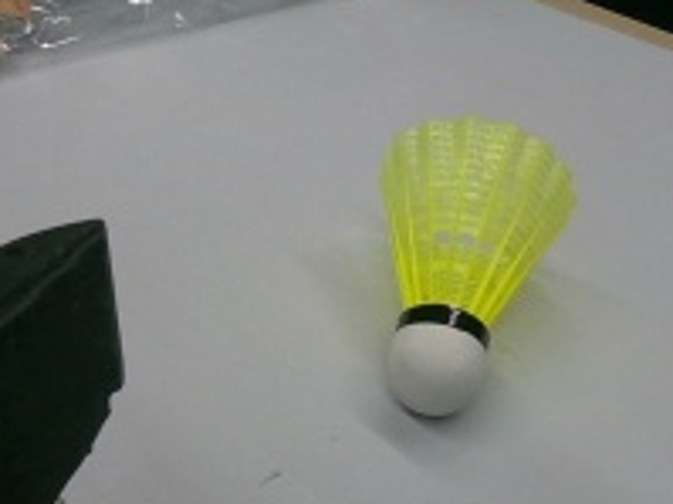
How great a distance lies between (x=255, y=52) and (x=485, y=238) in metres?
0.221

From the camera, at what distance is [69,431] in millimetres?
80

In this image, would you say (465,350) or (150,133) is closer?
(465,350)

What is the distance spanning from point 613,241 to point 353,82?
0.156m

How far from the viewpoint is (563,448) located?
0.656 feet

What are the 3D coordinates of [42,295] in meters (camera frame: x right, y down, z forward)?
(-0.028, 0.004, 0.074)

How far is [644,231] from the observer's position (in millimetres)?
282

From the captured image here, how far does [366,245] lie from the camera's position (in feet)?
0.866

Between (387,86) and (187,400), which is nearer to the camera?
(187,400)

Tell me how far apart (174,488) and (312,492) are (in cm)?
3.3

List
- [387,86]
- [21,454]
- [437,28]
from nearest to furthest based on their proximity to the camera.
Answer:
[21,454]
[387,86]
[437,28]

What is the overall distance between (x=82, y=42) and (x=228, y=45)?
0.071 m

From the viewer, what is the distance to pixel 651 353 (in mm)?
229

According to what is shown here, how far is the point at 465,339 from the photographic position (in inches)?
7.60

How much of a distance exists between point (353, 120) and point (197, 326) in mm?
144

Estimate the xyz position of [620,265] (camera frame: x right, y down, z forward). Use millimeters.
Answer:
(105, 5, 264)

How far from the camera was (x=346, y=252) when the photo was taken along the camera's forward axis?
26.0cm

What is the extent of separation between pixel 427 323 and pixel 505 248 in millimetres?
34

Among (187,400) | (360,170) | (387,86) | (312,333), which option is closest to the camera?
(187,400)

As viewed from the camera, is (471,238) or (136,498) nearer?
(136,498)

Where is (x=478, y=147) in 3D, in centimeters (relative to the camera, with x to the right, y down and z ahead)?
(4.2, -3.1, 21.4)

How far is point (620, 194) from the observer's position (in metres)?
0.302

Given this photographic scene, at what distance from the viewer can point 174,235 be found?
0.857 feet
